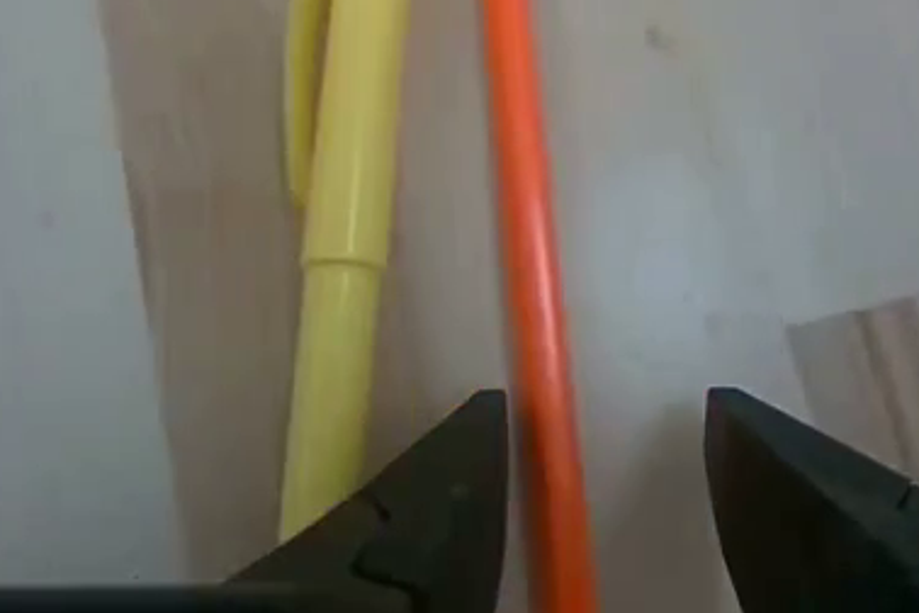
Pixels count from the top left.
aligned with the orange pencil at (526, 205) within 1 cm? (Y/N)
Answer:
N
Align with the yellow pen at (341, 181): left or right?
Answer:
left
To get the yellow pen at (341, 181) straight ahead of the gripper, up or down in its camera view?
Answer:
up
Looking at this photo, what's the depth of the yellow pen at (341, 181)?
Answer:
11 cm
